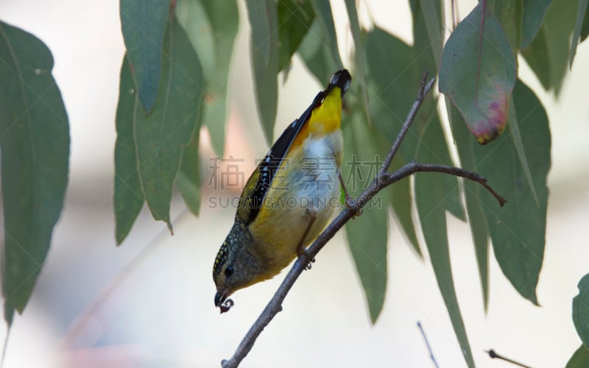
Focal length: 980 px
**Distance between the bare twig seen at (x=408, y=121) and the bird seen at (x=286, y=197) please
A: 17.5 cm
B: 28.2 cm
C: 10.9 cm
D: 6.8 cm**
C

**Compared with the bare twig seen at (x=408, y=121), is the bird seen at (x=286, y=197) farther from the camera?
A: Yes
B: No**
A

**Does pixel (x=152, y=31) or pixel (x=374, y=238) sit farther from the camera?
A: pixel (x=374, y=238)
B: pixel (x=152, y=31)**
A

**how far the hanging leaf seen at (x=389, y=109) from the green eucalyptus leaf seen at (x=521, y=204)
A: 3.2 cm
B: 6.8 cm**
B

**From where this photo was taken, how far away is the green eucalyptus leaf seen at (x=521, y=204)?
A: 36.0 cm
B: 24.6 cm**
A

**Can you tell me whether pixel (x=159, y=177) or the hanging leaf seen at (x=389, y=109) is closer to the camera?
A: pixel (x=159, y=177)
B: the hanging leaf seen at (x=389, y=109)**
A

**How far into the scene is pixel (x=532, y=133), counting from the camera?
A: 36.0 cm
B: 17.5 cm
C: 8.5 cm**
A

**Report the point-to-point distance between pixel (x=159, y=177) and pixel (x=532, y=133).
A: 9.3 cm
B: 13.7 cm
C: 6.3 cm
D: 4.3 cm**
B

